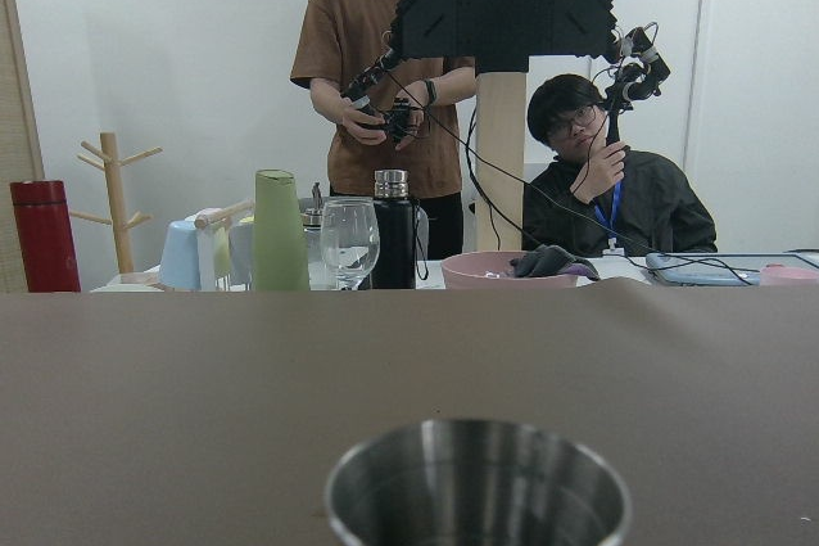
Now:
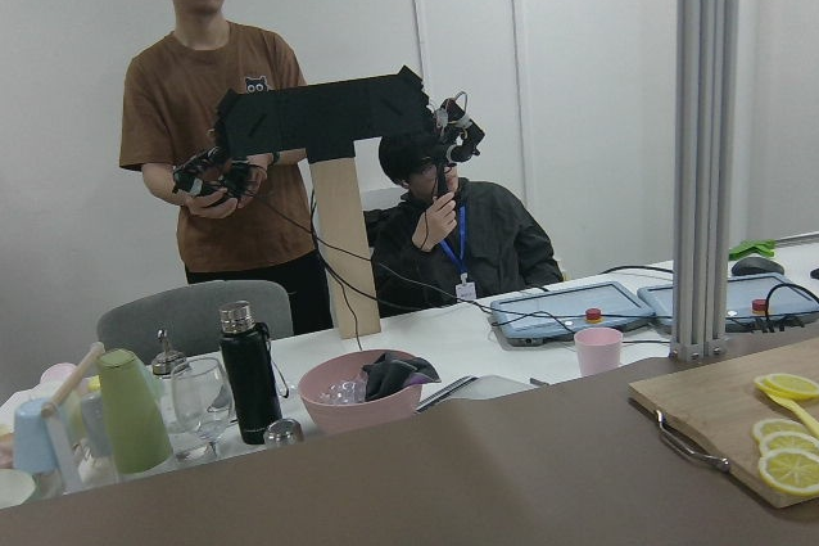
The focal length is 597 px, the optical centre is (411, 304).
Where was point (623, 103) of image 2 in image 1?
[810, 109]
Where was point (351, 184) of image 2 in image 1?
[518, 102]
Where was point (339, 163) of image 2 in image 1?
[510, 77]
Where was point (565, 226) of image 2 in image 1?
[720, 235]
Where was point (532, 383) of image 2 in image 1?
hidden
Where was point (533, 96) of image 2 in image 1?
[707, 90]
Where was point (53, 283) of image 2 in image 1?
[203, 208]
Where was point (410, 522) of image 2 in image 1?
[576, 347]
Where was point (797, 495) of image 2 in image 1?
out of view
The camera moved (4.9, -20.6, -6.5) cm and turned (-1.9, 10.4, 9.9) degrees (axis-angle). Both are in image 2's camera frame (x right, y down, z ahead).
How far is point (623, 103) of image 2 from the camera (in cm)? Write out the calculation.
Same point in image 1: (810, 109)
Lens distortion: small
Without the rotation = (810, 109) rotated by (1.9, -10.4, -9.9) degrees = (637, 54)
Shift in y = 54 - 103 = -49 px
Pixels from centre = 54 - 304 = -250 px
Depth = (focal length · move down - pixels from centre · move ahead) / shift = (597 · (-20.6) - (-250) · (-6.5)) / (-49) = (-12298.2 - 1625) / (-49) = -13923.2 / (-49) = 284.1 cm
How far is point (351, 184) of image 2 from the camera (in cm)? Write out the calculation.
Same point in image 1: (518, 102)
Lens distortion: small
Without the rotation = (518, 102) rotated by (1.9, -10.4, -9.9) degrees = (372, 76)
Shift in y = 76 - 184 = -108 px
Pixels from centre = 76 - 304 = -228 px
Depth = (focal length · move down - pixels from centre · move ahead) / shift = (597 · (-20.6) - (-228) · (-6.5)) / (-108) = (-12298.2 - 1482) / (-108) = -13780.2 / (-108) = 127.6 cm
